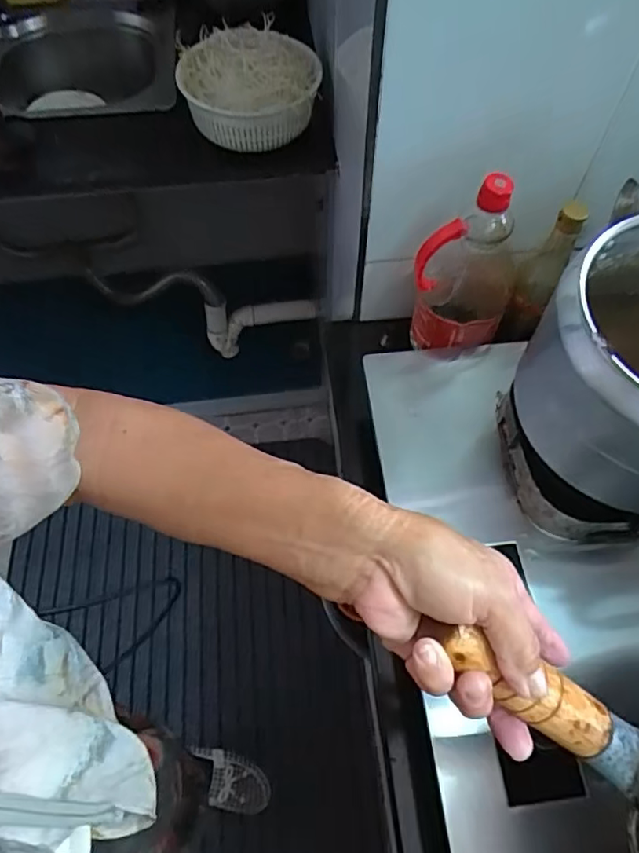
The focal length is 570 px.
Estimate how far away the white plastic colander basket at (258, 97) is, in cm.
88.9
